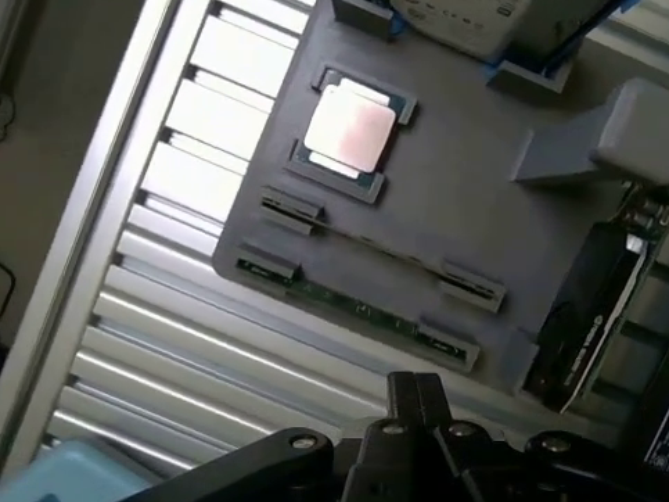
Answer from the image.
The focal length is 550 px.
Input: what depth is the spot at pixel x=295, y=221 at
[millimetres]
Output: 296 mm.
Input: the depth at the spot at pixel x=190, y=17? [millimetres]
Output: About 322 mm.
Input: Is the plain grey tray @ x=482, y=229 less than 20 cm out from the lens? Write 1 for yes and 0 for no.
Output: 0
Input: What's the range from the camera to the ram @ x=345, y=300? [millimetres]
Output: Depth: 319 mm.
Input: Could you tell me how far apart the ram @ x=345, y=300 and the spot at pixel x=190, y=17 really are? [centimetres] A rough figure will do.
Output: About 19 cm.
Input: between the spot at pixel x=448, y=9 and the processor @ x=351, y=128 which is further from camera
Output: the processor @ x=351, y=128
